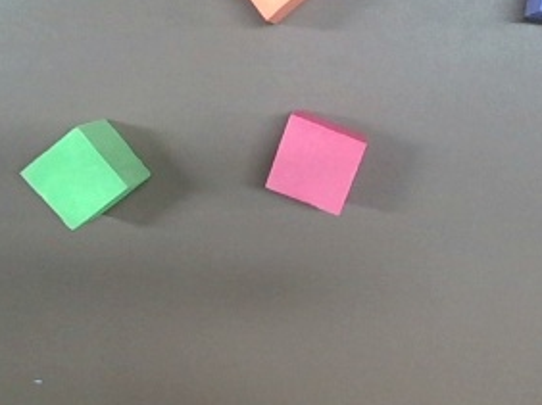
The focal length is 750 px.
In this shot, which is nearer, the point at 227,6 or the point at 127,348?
the point at 227,6

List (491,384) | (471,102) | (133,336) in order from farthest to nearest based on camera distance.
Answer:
(133,336) > (491,384) > (471,102)

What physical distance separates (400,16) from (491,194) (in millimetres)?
161

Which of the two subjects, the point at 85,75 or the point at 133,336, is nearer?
the point at 85,75

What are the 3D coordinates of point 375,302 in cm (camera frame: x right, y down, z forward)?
(9.0, 8.6, 63.1)

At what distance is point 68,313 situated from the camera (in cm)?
68.1

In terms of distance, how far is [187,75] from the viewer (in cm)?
61.8

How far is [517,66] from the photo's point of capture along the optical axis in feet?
1.874

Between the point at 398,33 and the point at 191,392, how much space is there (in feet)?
1.191

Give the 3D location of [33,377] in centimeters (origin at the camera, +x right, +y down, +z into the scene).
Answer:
(-21.5, 16.0, 70.1)

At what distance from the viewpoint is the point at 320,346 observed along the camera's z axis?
648 mm

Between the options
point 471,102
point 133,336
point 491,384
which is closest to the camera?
point 471,102

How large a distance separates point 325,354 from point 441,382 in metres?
0.104

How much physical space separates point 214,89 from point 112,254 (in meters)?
0.171

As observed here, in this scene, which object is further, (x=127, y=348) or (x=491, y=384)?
(x=127, y=348)

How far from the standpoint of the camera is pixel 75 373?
69.3 centimetres

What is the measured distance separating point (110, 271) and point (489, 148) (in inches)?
13.39

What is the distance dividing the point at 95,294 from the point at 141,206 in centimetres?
9.3

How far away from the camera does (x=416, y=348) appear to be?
2.077 ft

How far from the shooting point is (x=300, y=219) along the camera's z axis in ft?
2.058

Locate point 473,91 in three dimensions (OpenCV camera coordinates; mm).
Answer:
(161, -89, 581)

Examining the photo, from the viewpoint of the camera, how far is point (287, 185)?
1.871 feet

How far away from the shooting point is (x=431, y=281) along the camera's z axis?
61.8cm
